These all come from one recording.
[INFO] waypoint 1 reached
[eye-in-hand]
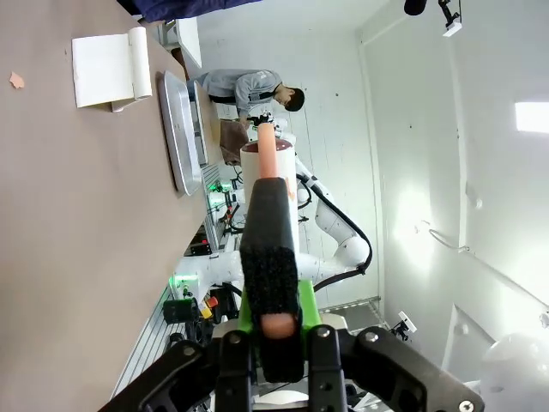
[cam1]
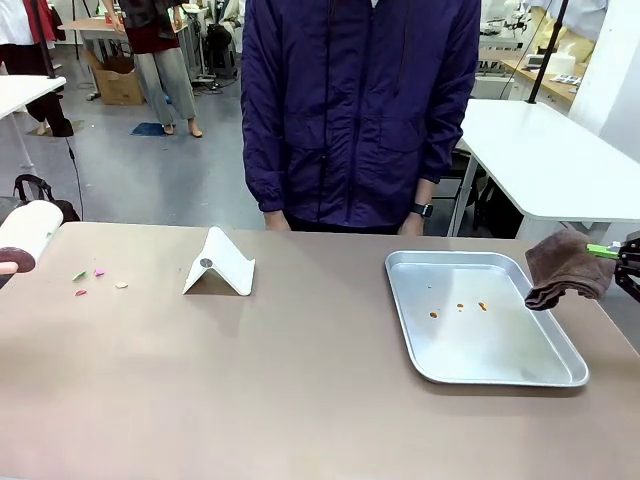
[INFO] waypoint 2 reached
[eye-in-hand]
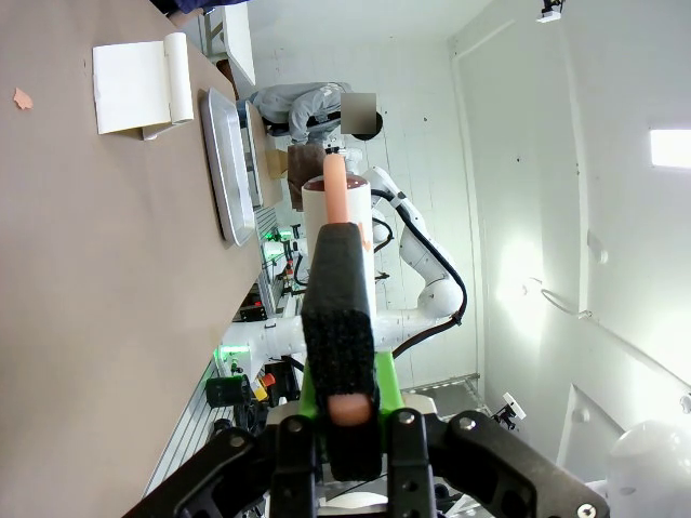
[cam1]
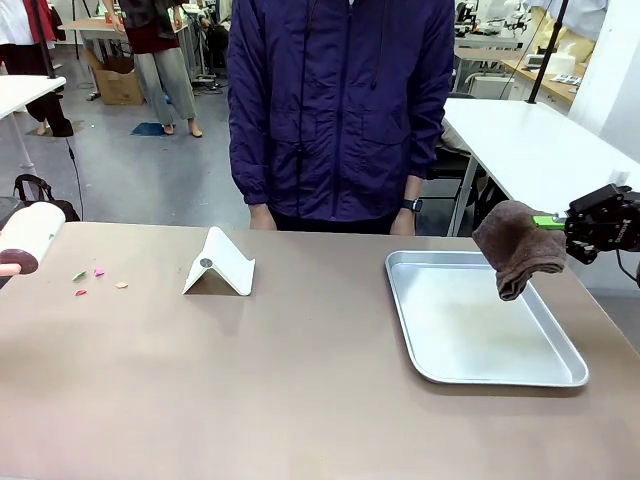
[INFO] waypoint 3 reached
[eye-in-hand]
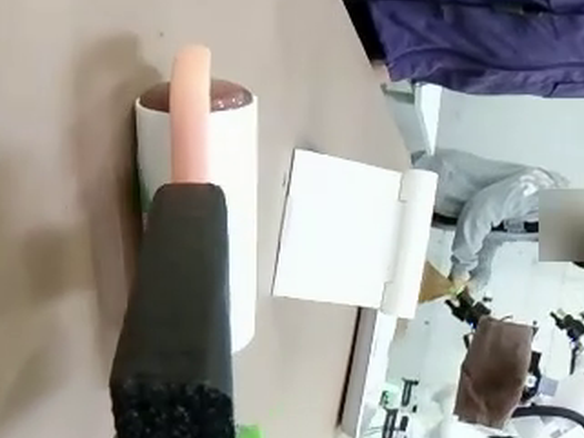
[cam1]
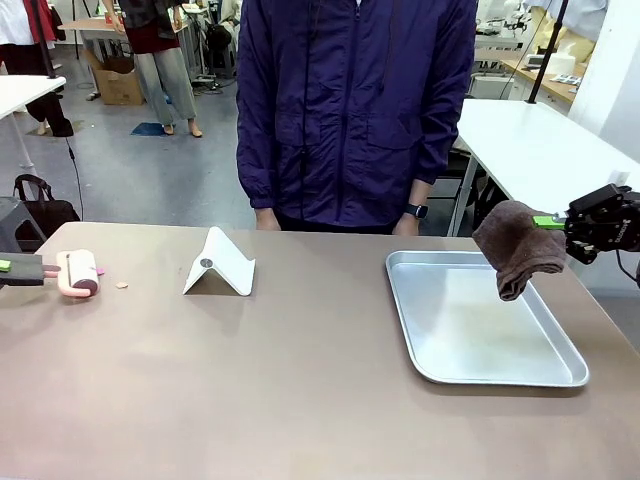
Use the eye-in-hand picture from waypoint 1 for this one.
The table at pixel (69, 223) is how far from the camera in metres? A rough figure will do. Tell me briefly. That's 0.3 m.
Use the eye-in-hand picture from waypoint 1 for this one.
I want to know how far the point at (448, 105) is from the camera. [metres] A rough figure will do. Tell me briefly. Depth: 2.3 m.
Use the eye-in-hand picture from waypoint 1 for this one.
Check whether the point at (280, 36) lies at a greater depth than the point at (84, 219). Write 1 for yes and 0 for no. 1
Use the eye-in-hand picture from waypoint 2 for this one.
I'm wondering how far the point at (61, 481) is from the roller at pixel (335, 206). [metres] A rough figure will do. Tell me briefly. approx 0.3 m
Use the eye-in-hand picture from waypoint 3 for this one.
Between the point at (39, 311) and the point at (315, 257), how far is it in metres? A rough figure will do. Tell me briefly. approx 0.3 m
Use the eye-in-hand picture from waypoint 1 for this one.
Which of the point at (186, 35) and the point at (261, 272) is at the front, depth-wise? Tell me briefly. The point at (261, 272) is closest.
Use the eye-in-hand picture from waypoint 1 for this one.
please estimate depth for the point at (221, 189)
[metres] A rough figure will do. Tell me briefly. 2.7 m, roughly.
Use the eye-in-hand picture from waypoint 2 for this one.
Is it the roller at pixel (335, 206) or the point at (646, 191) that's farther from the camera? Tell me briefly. The point at (646, 191) is the farther one.
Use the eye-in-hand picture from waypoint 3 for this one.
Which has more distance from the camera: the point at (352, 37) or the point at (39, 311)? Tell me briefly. I think the point at (352, 37).
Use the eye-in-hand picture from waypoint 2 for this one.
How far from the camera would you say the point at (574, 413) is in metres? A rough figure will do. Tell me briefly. It's about 2.6 m away.
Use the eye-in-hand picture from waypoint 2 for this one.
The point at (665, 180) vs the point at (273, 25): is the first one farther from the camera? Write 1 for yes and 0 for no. 0
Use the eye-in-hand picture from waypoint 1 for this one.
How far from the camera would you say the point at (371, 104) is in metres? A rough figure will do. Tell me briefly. Depth: 3.8 m.
